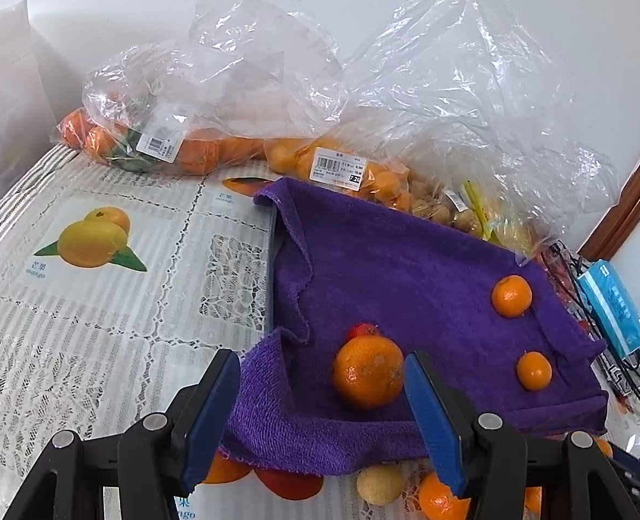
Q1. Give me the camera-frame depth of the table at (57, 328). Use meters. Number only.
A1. 0.146

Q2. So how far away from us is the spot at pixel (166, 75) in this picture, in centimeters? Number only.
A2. 20.8

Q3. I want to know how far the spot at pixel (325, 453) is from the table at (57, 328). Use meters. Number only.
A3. 0.163

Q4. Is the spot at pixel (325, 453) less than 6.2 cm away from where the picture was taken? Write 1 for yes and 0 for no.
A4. 0

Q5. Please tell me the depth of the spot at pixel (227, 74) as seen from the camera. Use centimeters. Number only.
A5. 21.2

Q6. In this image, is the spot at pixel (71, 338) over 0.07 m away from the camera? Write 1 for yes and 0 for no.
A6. 1

